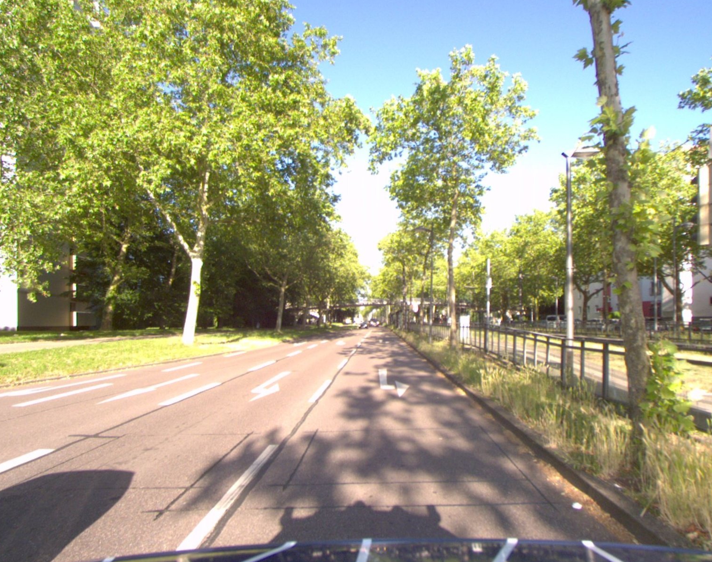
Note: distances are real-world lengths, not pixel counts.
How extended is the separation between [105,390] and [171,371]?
4107 millimetres

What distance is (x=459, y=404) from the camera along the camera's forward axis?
8.01 metres

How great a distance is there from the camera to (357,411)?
7657 millimetres

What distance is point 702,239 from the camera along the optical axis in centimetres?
572

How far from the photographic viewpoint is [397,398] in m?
8.78

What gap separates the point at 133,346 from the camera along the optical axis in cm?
2005

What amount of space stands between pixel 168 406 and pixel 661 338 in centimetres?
2296

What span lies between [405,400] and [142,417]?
508 centimetres

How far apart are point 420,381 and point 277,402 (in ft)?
12.9

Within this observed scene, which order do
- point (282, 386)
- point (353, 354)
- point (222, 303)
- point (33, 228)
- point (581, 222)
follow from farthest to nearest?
point (222, 303)
point (581, 222)
point (353, 354)
point (33, 228)
point (282, 386)

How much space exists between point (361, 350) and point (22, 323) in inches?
1205

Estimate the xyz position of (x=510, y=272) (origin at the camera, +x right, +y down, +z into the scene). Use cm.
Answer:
(1956, -104, 5448)

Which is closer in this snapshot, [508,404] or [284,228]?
[508,404]

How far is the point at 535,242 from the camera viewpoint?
42397 millimetres

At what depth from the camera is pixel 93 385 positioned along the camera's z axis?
12247 mm

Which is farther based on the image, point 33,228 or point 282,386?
point 33,228

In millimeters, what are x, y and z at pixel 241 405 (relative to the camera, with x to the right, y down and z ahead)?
(-2402, 2609, 8792)

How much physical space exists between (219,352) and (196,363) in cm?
391

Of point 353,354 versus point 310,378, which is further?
point 353,354

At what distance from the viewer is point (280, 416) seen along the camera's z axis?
7.66 metres

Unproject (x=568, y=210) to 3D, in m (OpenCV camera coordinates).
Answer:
(3.89, -1.27, 7.95)

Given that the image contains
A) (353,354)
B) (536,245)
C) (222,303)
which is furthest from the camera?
(222,303)

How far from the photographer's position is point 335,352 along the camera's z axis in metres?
22.2
